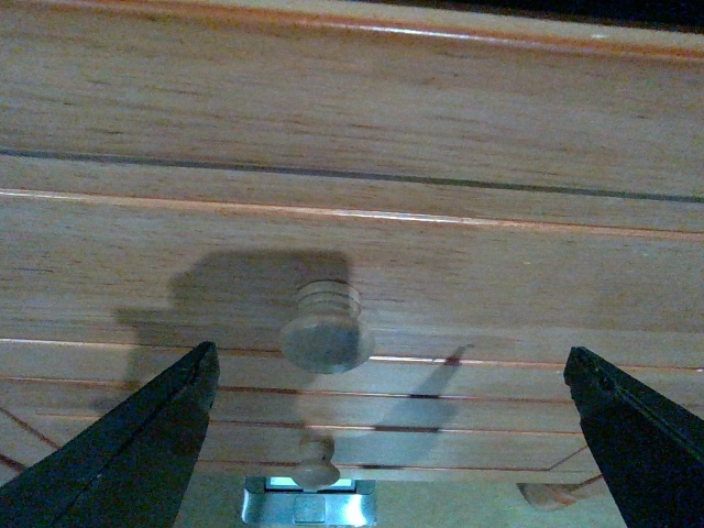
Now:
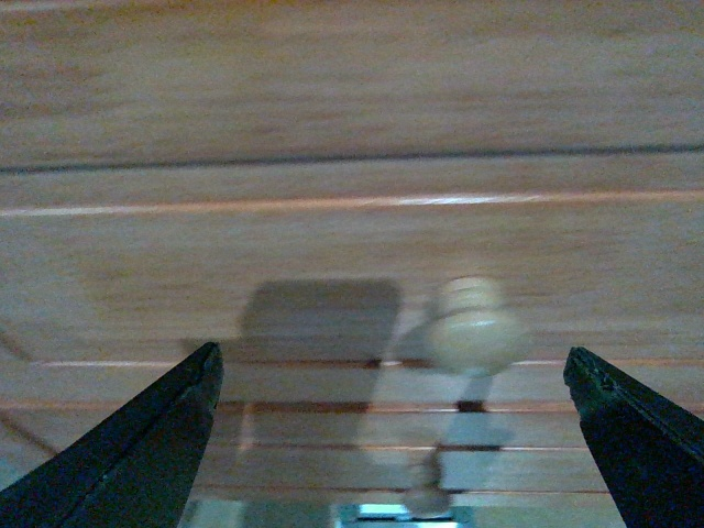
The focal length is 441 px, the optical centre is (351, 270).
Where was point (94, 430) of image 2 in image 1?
on the gripper
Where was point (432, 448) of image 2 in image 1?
[320, 430]
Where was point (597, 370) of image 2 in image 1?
on the gripper
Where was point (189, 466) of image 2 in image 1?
on the gripper
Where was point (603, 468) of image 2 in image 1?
on the gripper
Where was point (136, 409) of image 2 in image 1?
on the gripper
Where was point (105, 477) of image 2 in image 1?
on the gripper
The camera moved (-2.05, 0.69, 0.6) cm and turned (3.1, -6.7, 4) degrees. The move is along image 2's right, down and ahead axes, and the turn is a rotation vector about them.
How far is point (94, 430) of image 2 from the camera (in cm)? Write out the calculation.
Match in image 1: it moves with the camera, so can't triangulate
Depth by eye: about 7.1 cm
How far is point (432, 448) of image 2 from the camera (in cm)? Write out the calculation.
Match in image 1: (320, 430)
Lens distortion: small
With the camera's turn undone = (320, 430) rotated by (-3.1, 6.7, -4) degrees = (384, 458)
Parallax in x = 384 - 432 = -48 px
Pixels from centre = 384 - 351 = 33 px
Depth = (focal length * move right - pixels from centre * move ahead) / parallax = (441 * (-2.05) - 33 * 0.6) / (-48) = (-904.05 - 19.8) / (-48) = -923.85 / (-48) = 19.2 cm
